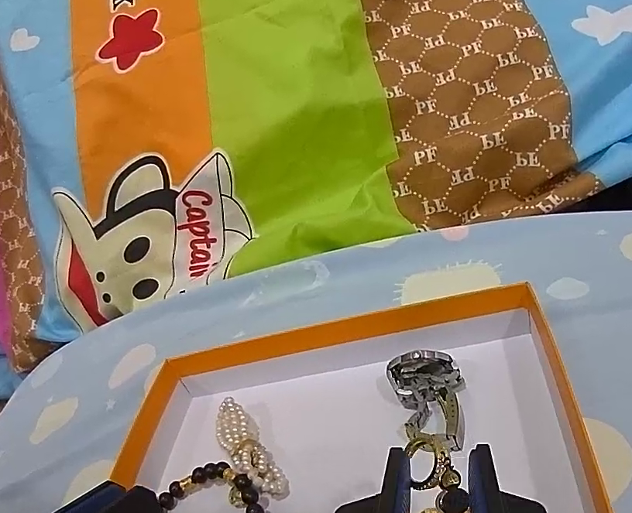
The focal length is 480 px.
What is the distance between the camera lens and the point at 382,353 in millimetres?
237

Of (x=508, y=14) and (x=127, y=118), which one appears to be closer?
(x=508, y=14)

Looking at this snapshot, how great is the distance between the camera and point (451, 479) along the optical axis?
16.5 cm

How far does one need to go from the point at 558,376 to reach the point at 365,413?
0.092m

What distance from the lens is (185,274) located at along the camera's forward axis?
41.6 centimetres

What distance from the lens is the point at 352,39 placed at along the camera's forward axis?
0.377 metres

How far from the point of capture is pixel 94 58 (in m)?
0.412

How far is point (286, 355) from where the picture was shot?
9.84 inches

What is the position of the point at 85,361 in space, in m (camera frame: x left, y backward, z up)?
(0.207, -0.382, -0.080)

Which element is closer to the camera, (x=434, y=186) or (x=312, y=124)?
(x=434, y=186)

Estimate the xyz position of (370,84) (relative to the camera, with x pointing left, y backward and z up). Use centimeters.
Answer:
(-3.8, -37.7, 14.2)

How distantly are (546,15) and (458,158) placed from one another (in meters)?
0.165

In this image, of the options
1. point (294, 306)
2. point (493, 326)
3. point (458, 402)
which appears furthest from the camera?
point (294, 306)

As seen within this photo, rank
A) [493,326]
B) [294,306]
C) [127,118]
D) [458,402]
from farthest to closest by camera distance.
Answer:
[127,118], [294,306], [493,326], [458,402]

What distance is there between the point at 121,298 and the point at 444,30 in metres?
0.361

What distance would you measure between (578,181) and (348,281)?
17.9 cm

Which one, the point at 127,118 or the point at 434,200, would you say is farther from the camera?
the point at 127,118

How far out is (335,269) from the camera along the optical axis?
341 mm

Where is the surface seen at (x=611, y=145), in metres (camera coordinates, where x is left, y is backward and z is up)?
(-0.211, -0.303, 0.093)

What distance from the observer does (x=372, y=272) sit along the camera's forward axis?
0.323 m

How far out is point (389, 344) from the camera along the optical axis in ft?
0.770

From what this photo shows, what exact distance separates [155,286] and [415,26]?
0.317 m

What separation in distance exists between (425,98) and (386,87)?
0.033 m
